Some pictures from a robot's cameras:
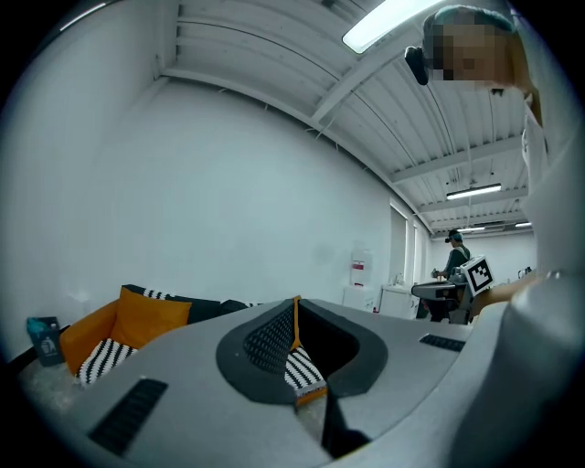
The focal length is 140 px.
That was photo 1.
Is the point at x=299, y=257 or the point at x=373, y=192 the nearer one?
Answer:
point at x=299, y=257
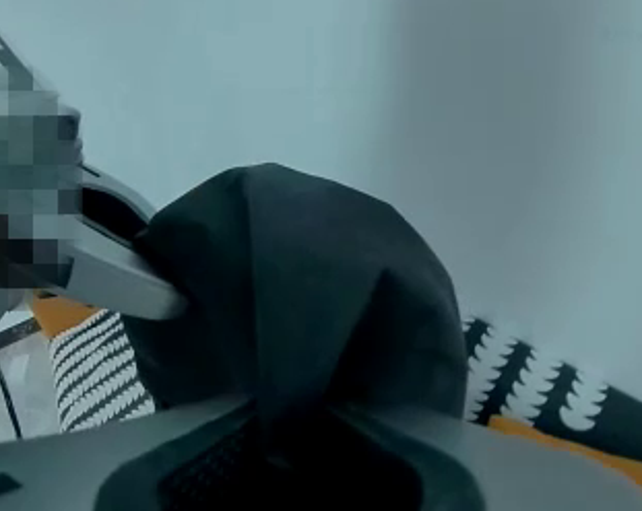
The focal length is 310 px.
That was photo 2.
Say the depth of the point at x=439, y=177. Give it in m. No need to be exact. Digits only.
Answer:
0.4
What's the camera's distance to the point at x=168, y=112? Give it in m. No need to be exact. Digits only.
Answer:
1.0
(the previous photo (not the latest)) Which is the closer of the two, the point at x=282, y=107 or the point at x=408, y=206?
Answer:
point at x=282, y=107
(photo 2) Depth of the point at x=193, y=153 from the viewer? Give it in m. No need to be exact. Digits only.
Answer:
1.0
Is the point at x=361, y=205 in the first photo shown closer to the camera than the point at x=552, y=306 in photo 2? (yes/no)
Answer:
No.
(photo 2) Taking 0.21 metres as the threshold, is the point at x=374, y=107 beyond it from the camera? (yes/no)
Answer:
Yes.
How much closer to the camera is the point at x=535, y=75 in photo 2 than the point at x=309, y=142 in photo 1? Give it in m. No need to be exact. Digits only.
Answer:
1.3
